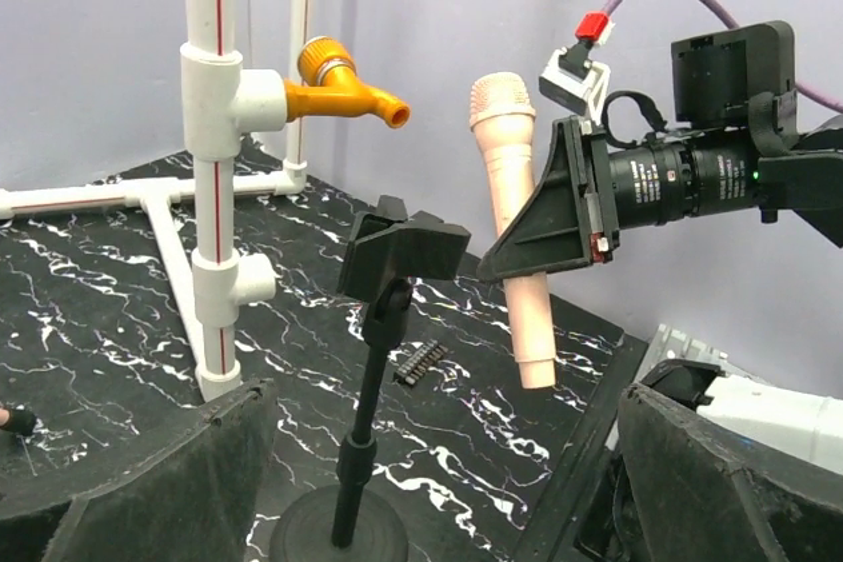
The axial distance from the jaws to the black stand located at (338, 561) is 0.061 meters.
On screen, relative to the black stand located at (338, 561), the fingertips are higher.
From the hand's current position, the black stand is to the left.
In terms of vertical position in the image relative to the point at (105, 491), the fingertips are further up.
